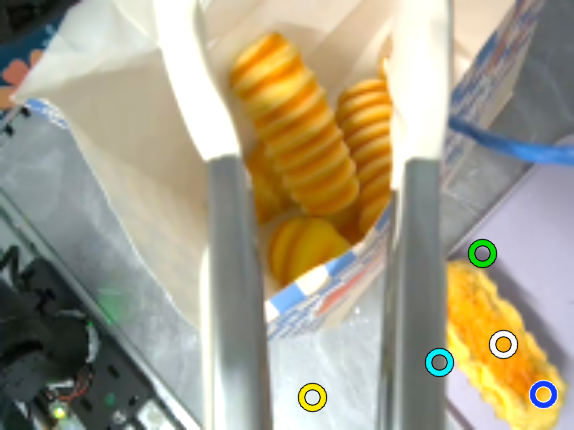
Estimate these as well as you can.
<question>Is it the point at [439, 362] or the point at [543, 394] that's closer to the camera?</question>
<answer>The closer one is the point at [439, 362].</answer>
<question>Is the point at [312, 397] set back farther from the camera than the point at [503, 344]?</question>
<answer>yes</answer>
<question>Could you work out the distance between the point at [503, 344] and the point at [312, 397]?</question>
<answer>Best guess: 179 millimeters.</answer>
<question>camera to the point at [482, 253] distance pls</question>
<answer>Approximately 392 millimeters.</answer>
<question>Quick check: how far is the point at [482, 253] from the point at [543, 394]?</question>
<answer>approx 122 millimeters</answer>
